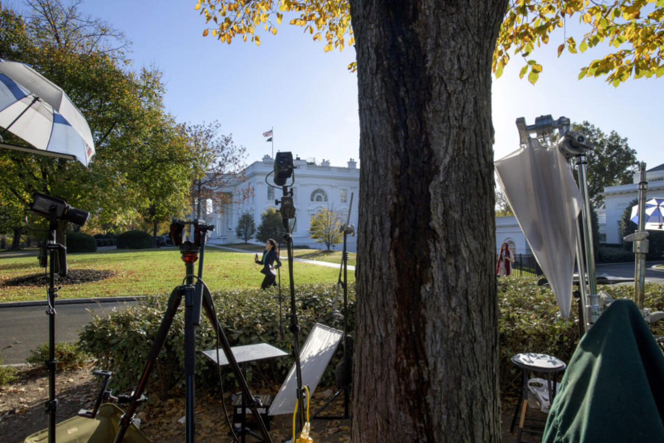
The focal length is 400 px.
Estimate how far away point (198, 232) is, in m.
2.45
